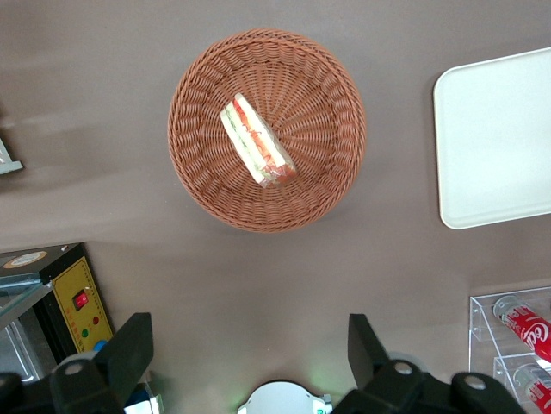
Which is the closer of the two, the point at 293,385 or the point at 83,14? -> point at 83,14
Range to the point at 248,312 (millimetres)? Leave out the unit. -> 649
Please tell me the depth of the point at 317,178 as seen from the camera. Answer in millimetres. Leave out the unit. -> 551
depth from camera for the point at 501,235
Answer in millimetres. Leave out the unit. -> 591
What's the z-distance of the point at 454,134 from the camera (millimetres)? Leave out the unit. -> 539
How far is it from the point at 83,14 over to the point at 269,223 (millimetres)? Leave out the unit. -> 422
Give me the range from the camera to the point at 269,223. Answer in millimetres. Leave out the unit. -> 541
